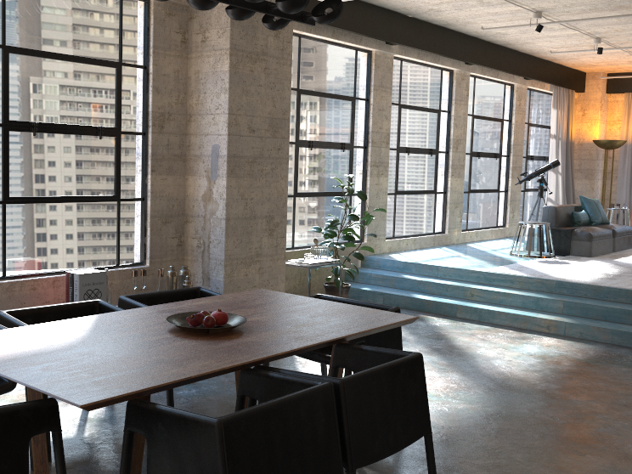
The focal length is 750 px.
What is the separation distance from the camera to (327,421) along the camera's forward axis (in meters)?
3.16

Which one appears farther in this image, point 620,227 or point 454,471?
point 620,227

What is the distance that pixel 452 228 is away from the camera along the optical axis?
39.4 ft

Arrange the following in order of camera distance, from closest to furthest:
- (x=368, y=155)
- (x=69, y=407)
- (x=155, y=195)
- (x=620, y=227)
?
(x=69, y=407) → (x=155, y=195) → (x=368, y=155) → (x=620, y=227)

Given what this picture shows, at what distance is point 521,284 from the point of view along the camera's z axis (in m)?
8.72

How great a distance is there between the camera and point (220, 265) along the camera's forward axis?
23.8 feet

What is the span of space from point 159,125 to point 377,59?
3850 mm

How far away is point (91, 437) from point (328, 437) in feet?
6.24

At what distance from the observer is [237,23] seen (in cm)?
706

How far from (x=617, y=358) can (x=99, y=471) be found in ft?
16.0

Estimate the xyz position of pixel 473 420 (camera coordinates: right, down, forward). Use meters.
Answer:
(1.04, 1.21, 5.06)

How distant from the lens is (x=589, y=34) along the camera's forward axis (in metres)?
11.2

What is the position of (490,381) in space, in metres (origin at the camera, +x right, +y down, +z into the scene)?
(1.36, 1.13, 5.98)

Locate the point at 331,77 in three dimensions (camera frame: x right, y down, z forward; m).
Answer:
(0.19, -1.97, 9.33)

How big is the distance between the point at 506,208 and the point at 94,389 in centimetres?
1162

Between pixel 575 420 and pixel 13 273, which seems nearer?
pixel 575 420

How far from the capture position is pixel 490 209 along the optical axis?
13199mm

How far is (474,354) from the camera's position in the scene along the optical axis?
22.4ft

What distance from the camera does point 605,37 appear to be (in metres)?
11.4

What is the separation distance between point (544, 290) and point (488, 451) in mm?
4370

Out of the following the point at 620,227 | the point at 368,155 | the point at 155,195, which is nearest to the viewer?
the point at 155,195

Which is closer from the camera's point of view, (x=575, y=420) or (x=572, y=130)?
(x=575, y=420)

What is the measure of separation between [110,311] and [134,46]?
318 cm
